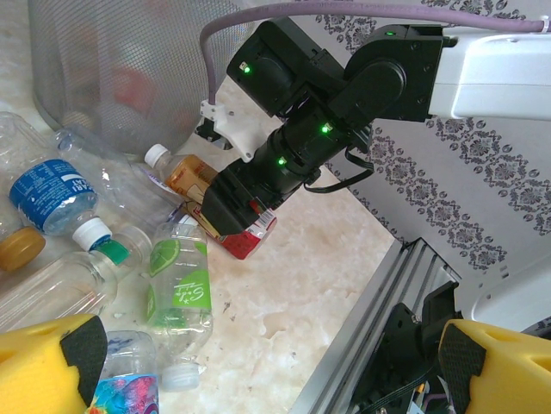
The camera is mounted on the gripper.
Decreasing the gripper's distance from the green-labelled bottle at (176,290) requires a lateral move to the left.
In image terms, the vertical direction the white-capped bottle at (186,172) must move to reach the green-labelled bottle at (176,290) is down.
Decreasing the gripper's distance from the white-capped bottle at (186,172) requires a lateral move to the left.
